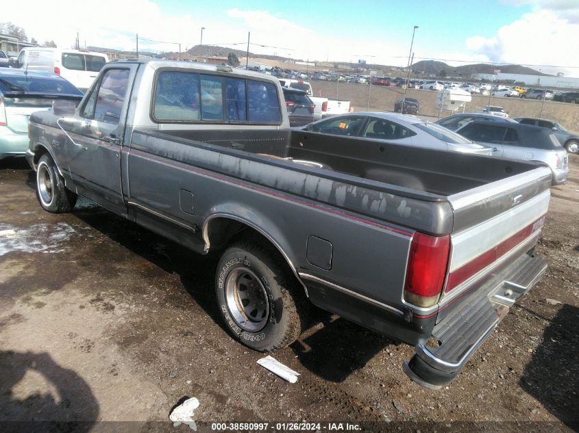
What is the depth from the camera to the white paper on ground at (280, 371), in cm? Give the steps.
Edge pixels: (260, 358), (297, 380)
Actual span across the line of sight ≈ 30.4 cm
Apparent span = sqrt((297 - 260)^2 + (380 - 358)^2) = 43 px
Focal length ≈ 430 px
Depth = focal length * actual span / apparent span = 430 * 30.4 / 43 = 304.0 cm
